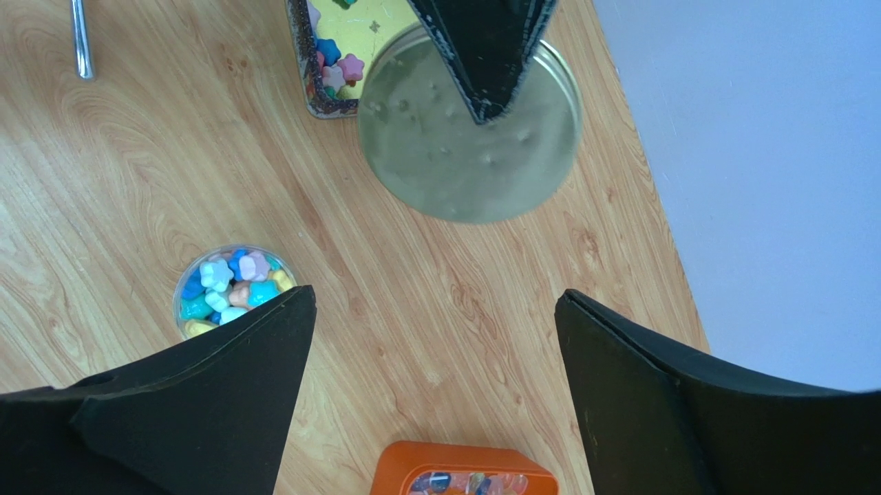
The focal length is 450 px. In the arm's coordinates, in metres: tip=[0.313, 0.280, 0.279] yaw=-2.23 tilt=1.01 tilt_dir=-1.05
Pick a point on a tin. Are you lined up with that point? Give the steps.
Tin: pixel (472, 172)
Spot straight below the gripper: (279, 273)
Offset right in the picture: about 0.023 m
Offset up in the picture: about 0.046 m
Picture right, in the arm's axes = (cos(yaw), sin(yaw)) = (cos(-2.23), sin(-2.23)) = (-0.612, -0.790)
Picture up, in the arm's axes = (-sin(yaw), cos(yaw)) = (0.790, -0.612)
Move = offset right * picture right + offset up * picture up = 0.023 * (-0.612, -0.790) + 0.046 * (0.790, -0.612) = (0.022, -0.046) m
Target = tip + move = (0.313, 0.280) + (0.022, -0.046) = (0.335, 0.234) m
Length of the move = sqrt(0.022^2 + (-0.046)^2) = 0.051 m
Lined up (within 0.02 m)? 0.051 >= 0.02, so no
